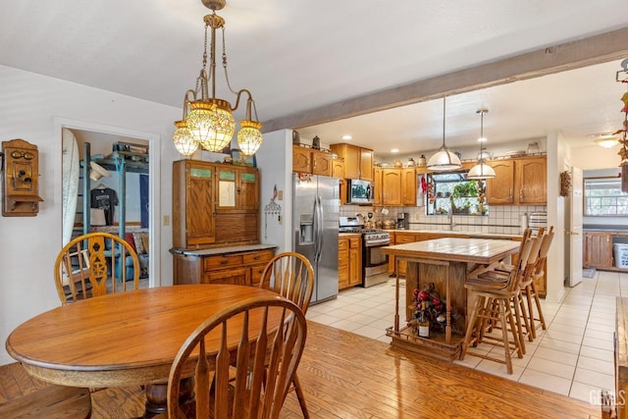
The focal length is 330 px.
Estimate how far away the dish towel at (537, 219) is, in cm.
514.1
